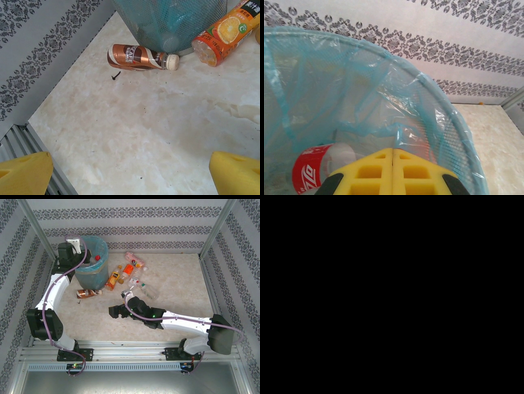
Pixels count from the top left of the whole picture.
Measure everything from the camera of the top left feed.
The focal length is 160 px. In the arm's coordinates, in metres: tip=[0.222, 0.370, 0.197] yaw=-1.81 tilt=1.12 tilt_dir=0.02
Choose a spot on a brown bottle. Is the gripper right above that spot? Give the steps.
Brown bottle: at (136, 56)
Spot straight below the gripper: (190, 187)
Error right in the image ~ -0.051 m
Error up in the image ~ 0.248 m
Image right, in the arm's axes = (cos(yaw), sin(yaw)) = (cos(-1.81), sin(-1.81)) = (-0.237, -0.972)
Image up, in the arm's axes = (-sin(yaw), cos(yaw)) = (0.972, -0.237)
Move = error right * image right + error up * image up = -0.051 * (-0.237, -0.972) + 0.248 * (0.972, -0.237) = (0.253, -0.009) m
New position = tip + move = (0.222, 0.370) + (0.253, -0.009) = (0.475, 0.361) m
Distance to move = sqrt(0.253**2 + (-0.009)**2) = 0.253 m
Lined up (within 0.02 m)? 0.253 >= 0.02, so no
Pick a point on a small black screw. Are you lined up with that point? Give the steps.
Small black screw: at (115, 77)
Spot straight below the gripper: (190, 187)
Error right in the image ~ -0.137 m
Error up in the image ~ 0.261 m
Image right, in the arm's axes = (cos(yaw), sin(yaw)) = (cos(-1.81), sin(-1.81)) = (-0.237, -0.972)
Image up, in the arm's axes = (-sin(yaw), cos(yaw)) = (0.972, -0.237)
Move = error right * image right + error up * image up = -0.137 * (-0.237, -0.972) + 0.261 * (0.972, -0.237) = (0.286, 0.071) m
New position = tip + move = (0.222, 0.370) + (0.286, 0.071) = (0.508, 0.441) m
Distance to move = sqrt(0.286**2 + 0.071**2) = 0.295 m
Lined up (within 0.02 m)? 0.295 >= 0.02, so no
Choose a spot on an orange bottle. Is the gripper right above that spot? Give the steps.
Orange bottle: at (225, 34)
Spot straight below the gripper: (190, 187)
Error right in the image ~ 0.113 m
Error up in the image ~ 0.212 m
Image right, in the arm's axes = (cos(yaw), sin(yaw)) = (cos(-1.81), sin(-1.81)) = (-0.237, -0.972)
Image up, in the arm's axes = (-sin(yaw), cos(yaw)) = (0.972, -0.237)
Move = error right * image right + error up * image up = 0.113 * (-0.237, -0.972) + 0.212 * (0.972, -0.237) = (0.179, -0.160) m
New position = tip + move = (0.222, 0.370) + (0.179, -0.160) = (0.401, 0.210) m
Distance to move = sqrt(0.179**2 + (-0.160)**2) = 0.240 m
Lined up (within 0.02 m)? 0.240 >= 0.02, so no
